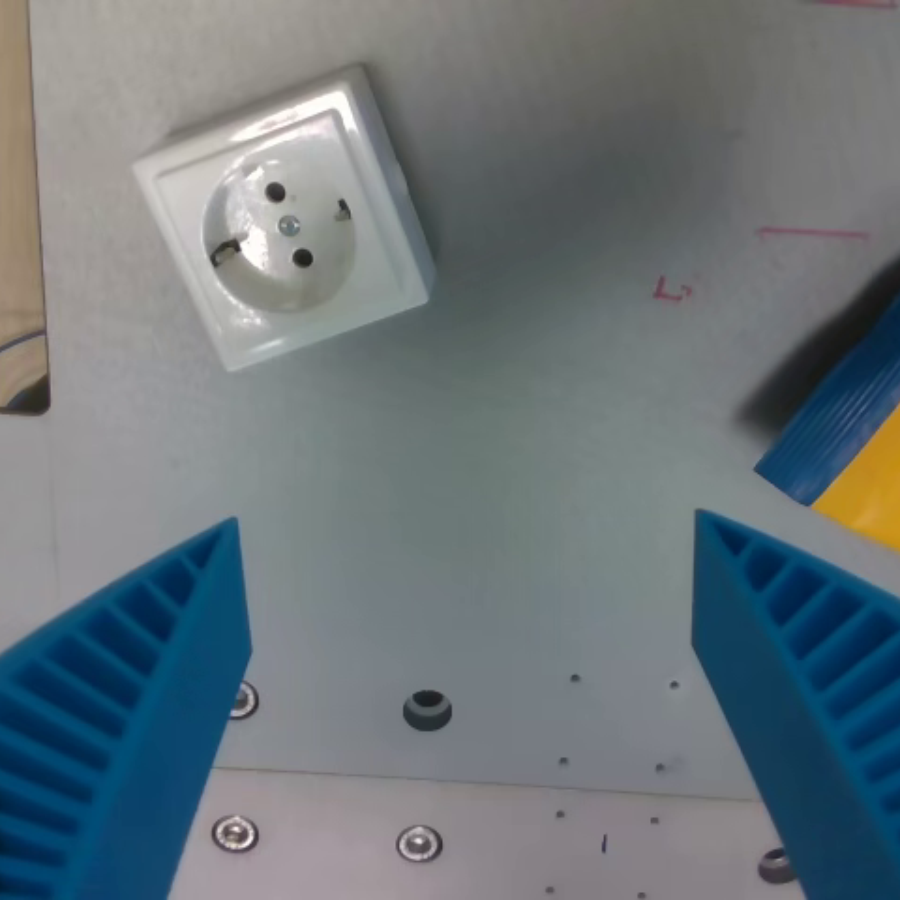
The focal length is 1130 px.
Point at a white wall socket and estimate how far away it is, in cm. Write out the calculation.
Pixel: (284, 210)
Endpoints: (245, 111), (330, 335)
Span in pixels = sqrt((330 - 245)**2 + (335 - 111)**2) = 240 px
True span ~ 6.1 cm
Depth = focal length * true span / span in pixels = 1130 * 6.1 / 240 = 28.7 cm
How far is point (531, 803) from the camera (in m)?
0.43
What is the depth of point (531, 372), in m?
0.37
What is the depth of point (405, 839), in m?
0.43
